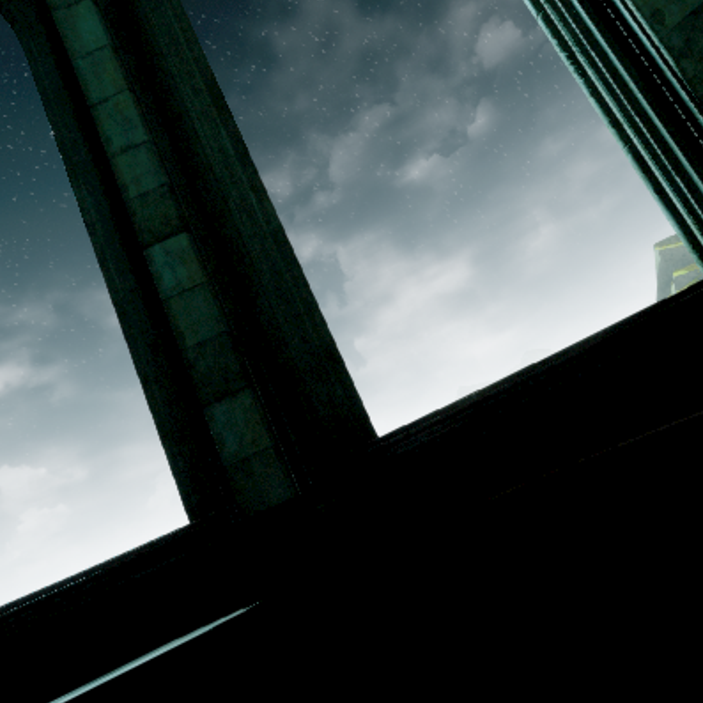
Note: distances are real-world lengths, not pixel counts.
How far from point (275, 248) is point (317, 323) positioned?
64 cm

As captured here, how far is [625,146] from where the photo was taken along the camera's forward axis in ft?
10.4

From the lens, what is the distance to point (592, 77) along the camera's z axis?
3210 mm

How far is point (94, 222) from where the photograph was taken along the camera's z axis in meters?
4.24

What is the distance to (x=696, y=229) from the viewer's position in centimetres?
297

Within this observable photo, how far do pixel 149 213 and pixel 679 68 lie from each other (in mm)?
3209

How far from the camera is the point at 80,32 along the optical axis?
4206mm

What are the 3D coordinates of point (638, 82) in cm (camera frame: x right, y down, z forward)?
(151, -143, 298)

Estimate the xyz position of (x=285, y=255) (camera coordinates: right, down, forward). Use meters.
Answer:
(-0.49, -0.71, 4.12)

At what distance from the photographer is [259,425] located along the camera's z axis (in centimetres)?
355

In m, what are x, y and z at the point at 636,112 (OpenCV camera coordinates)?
(1.53, -1.30, 3.05)

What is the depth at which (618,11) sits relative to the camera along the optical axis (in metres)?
2.81

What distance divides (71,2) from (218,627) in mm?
4545

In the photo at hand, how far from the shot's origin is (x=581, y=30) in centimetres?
317

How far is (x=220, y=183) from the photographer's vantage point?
164 inches
